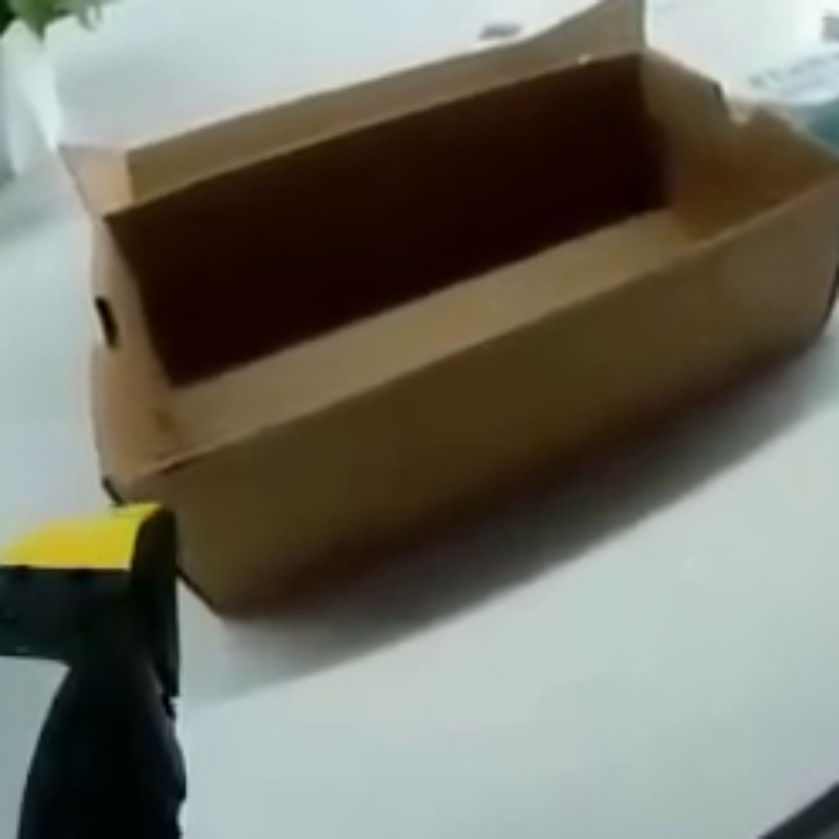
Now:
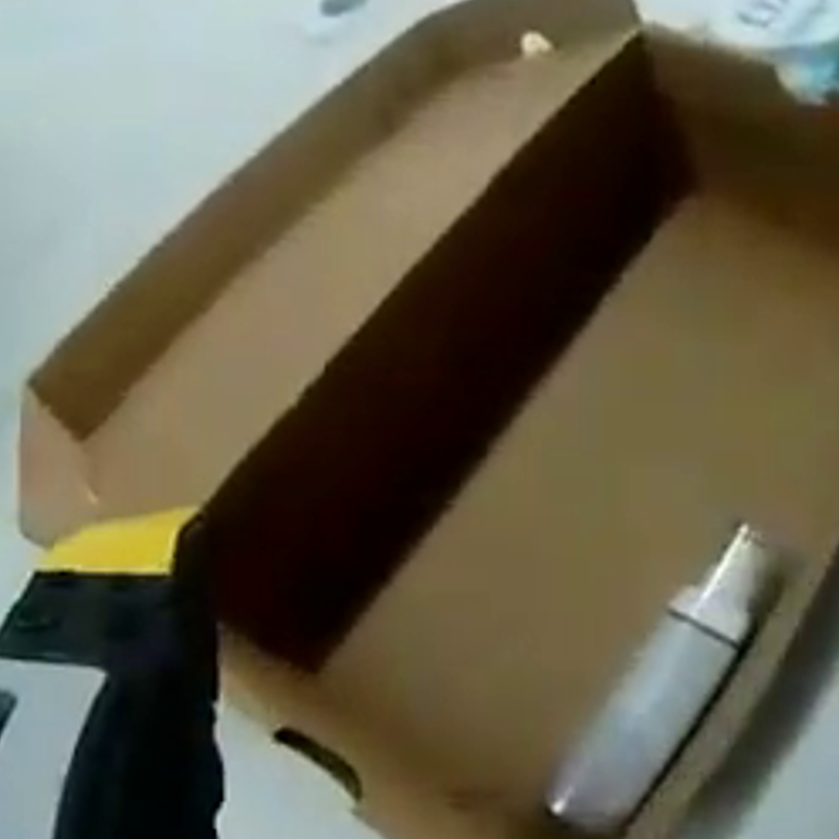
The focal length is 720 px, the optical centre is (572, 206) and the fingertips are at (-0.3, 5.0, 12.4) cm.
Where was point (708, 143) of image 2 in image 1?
[681, 168]
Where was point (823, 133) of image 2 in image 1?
[744, 149]
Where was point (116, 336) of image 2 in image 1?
[198, 149]
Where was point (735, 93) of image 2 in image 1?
[696, 111]
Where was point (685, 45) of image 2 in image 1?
[669, 67]
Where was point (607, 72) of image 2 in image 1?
[599, 66]
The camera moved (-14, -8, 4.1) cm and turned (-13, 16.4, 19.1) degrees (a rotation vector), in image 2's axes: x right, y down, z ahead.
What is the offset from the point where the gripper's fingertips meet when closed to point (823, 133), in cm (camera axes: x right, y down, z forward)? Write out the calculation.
In image 1: (744, 149)
Lens distortion: small
Corrected for the turn = (744, 149) rotated by (13, -16.4, -19.1) degrees = (484, -37)
Shift in x = 484 − 823 = -339 px
Pixels from centre = 484 − 572 = -88 px
Depth = (focal length × move right − pixels from centre × move ahead) / shift = (720 × (-14) − (-88) × 4.1) / (-339) = (-10080 − (-360.8)) / (-339) = -9719.2 / (-339) = 28.7 cm
Right of the camera ≈ 10.5 cm
Down from the camera ≈ -3.1 cm
Offset = (right, down, depth) − fingertips = (10.5, -3.1, 28.7) − (-0.3, 5.0, 12.4) = (10.8, -8.1, 16.3) cm
Between the fingers? no
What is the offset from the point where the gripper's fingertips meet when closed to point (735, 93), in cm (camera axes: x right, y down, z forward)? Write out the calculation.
In image 1: (696, 111)
Lens distortion: small
Corrected for the turn = (696, 111) rotated by (13, -16.4, -19.1) degrees = (424, -64)
Shift in x = 424 − 735 = -311 px
Pixels from centre = 424 − 572 = -148 px
Depth = (focal length × move right − pixels from centre × move ahead) / shift = (720 × (-14) − (-148) × 4.1) / (-311) = (-10080 − (-606.8)) / (-311) = -9473.2 / (-311) = 30.5 cm
Right of the camera ≈ 7.1 cm
Down from the camera ≈ -4.9 cm
Offset = (right, down, depth) − fingertips = (7.1, -4.9, 30.5) − (-0.3, 5.0, 12.4) = (7.4, -9.9, 18.1) cm
Between the fingers? no
